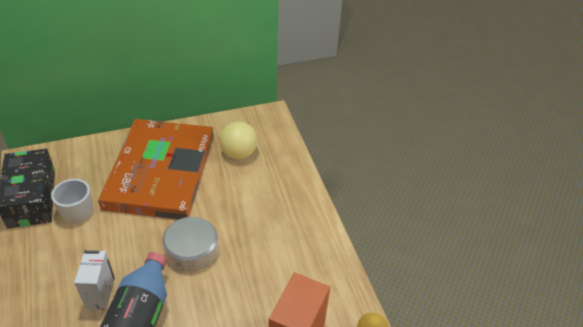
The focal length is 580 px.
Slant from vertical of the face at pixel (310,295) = 90 deg
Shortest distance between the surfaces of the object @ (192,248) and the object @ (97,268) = 8.2 centimetres
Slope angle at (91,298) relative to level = 90 deg
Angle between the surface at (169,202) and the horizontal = 1 deg
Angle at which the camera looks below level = 45 deg
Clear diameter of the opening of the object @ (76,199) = 5.3 centimetres
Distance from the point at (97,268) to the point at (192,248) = 14.3 centimetres
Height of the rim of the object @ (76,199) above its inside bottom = 4.7 centimetres
